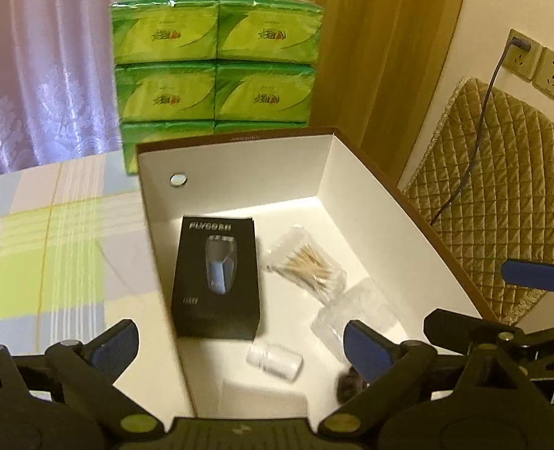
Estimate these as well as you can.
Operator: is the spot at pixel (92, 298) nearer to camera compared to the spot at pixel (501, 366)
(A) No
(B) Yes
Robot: (A) No
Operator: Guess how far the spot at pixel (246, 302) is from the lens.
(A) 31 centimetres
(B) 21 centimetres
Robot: (A) 31 centimetres
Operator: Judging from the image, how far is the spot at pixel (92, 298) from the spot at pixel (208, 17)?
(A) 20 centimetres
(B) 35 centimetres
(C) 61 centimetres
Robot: (B) 35 centimetres
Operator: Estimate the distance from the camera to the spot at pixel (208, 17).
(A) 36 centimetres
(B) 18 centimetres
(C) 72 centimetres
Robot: (A) 36 centimetres
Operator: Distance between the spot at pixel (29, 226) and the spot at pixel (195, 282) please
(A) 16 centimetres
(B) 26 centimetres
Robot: (B) 26 centimetres
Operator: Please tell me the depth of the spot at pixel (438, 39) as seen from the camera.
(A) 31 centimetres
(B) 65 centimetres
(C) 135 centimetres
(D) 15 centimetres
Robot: (B) 65 centimetres
